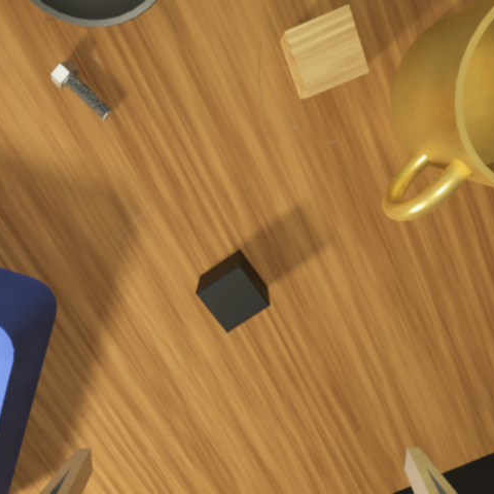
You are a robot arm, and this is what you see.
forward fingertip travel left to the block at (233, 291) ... 109mm
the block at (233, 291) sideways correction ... left: 10mm
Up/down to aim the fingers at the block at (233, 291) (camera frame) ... up
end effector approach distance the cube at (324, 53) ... 106mm
